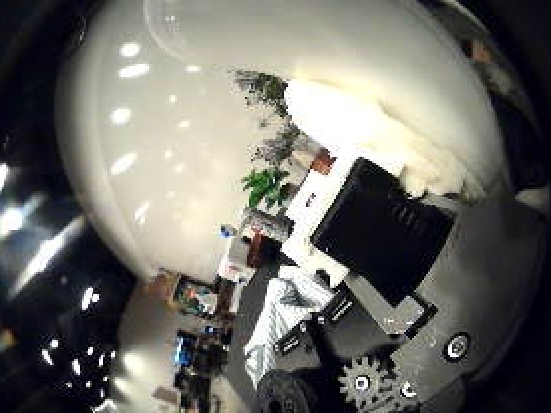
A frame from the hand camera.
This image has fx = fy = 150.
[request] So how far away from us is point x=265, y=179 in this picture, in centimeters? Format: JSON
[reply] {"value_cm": 47.1}
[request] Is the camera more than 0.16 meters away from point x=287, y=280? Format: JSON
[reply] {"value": true}
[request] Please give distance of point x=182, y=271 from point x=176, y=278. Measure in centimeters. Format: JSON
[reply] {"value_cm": 22.4}
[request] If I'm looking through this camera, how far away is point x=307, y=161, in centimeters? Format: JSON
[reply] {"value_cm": 53.6}
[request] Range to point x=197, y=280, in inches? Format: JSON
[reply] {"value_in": 84.0}
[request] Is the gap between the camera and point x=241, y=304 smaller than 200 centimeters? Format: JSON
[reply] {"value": true}
